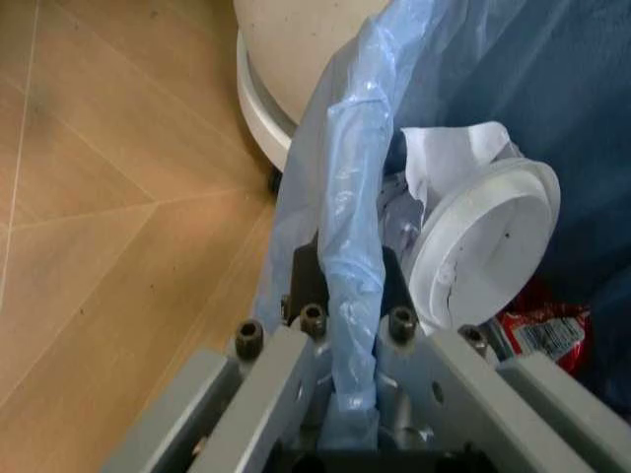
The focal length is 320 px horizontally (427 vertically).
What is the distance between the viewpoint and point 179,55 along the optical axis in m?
0.606

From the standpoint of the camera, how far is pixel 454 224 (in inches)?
6.00

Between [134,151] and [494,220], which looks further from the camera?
[134,151]

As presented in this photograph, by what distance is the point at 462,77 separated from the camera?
17.2 cm

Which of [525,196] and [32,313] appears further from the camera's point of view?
[32,313]

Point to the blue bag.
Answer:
[344,326]

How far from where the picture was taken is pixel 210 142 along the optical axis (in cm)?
55.3

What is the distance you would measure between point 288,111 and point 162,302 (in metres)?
0.268

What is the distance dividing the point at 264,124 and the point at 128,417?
339 millimetres

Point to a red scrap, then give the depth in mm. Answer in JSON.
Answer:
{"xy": [536, 319], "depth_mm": 199}

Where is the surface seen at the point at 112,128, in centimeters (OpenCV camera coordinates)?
(-33.6, -13.7, 53.2)

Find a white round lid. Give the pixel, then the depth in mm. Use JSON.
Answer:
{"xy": [488, 247], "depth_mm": 183}

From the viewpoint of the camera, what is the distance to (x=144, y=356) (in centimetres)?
42.6

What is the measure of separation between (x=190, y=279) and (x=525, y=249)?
0.420 metres

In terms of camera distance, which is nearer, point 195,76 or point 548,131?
point 548,131

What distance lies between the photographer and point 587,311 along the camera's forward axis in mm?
195

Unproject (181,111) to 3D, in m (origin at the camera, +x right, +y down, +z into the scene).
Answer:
(-0.233, -0.167, 0.565)

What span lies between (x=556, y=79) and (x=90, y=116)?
2.065 ft

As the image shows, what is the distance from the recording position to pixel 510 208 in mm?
170

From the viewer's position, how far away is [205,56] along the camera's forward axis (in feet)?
2.021
